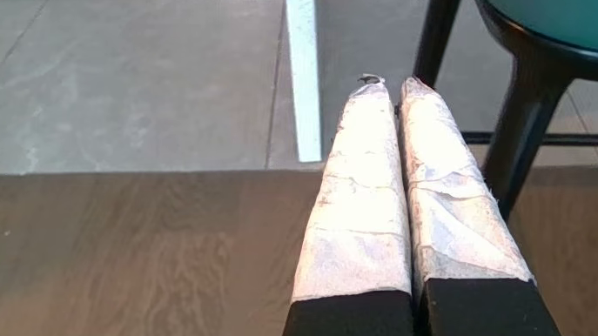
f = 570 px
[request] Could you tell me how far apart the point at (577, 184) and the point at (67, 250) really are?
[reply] roughly 35.0 in
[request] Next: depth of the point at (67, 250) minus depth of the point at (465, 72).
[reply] roughly -10.3 in
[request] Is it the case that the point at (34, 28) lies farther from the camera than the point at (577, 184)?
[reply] yes
